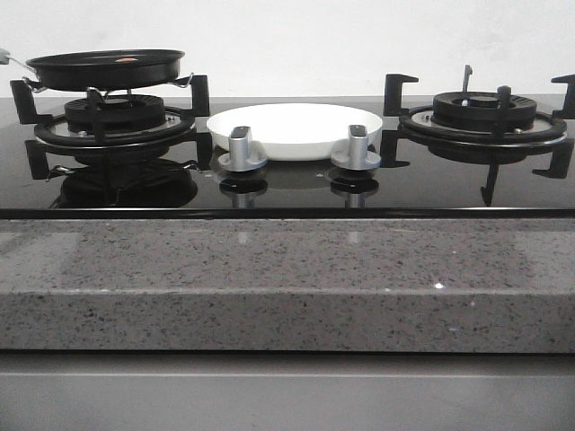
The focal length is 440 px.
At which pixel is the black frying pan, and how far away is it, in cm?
(89, 69), 42.9 cm
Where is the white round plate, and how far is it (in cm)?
(326, 124), 53.7 cm
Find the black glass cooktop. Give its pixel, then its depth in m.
(271, 158), 0.397 m
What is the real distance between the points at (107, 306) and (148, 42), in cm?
64.6
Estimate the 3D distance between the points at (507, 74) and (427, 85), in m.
0.14
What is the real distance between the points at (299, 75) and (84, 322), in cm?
62.6
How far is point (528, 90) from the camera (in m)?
0.77
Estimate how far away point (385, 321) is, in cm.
23.9
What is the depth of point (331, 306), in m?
0.23
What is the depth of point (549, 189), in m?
0.84
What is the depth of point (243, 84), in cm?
78.2
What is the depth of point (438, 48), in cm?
75.6
